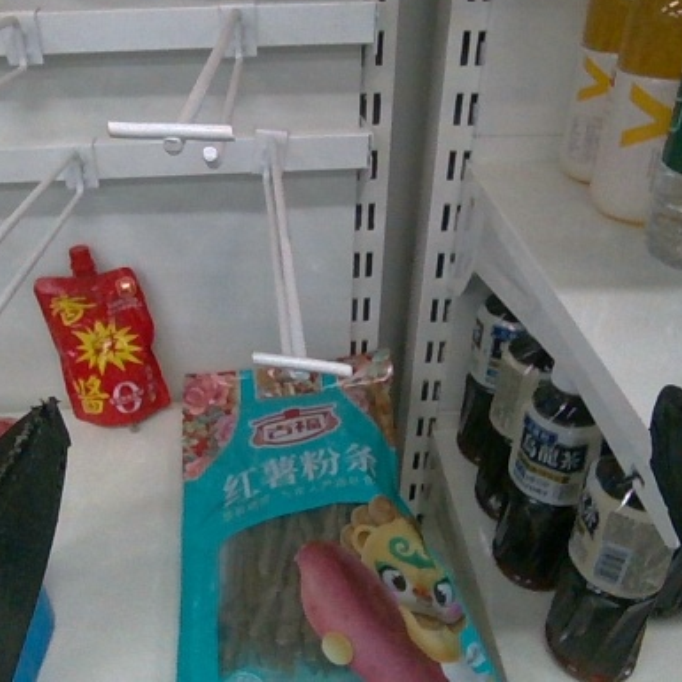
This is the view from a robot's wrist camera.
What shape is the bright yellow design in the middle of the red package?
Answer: A spiky starburst
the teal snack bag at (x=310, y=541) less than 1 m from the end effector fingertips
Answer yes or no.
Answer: yes
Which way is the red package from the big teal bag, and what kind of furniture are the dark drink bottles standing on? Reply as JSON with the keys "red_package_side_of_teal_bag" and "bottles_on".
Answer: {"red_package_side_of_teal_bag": "left", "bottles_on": "shelf"}
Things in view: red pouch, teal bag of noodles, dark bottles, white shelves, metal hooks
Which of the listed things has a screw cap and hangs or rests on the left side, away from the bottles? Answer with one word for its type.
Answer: Pouch
